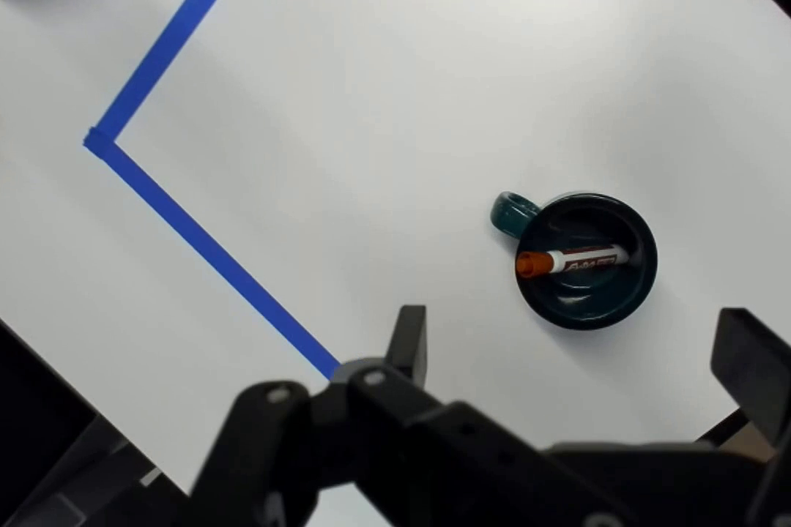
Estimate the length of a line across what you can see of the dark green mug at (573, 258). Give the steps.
Actual size ≈ 10.3 cm
Edge pixels: (573, 329), (574, 193)
Apparent size = √((574 - 573)² + (329 - 193)²) = 136 px
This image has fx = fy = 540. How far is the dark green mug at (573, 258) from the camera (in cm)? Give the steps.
Distance = focal length · actual size / apparent size = 540 · 10.3 / 136 = 40.9 cm
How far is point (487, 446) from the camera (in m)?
0.088
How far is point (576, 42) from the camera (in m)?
0.453
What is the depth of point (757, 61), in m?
0.432
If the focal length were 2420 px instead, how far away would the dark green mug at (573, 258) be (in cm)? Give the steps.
Distance = focal length · actual size / apparent size = 2420 · 10.3 / 136 = 183.3 cm
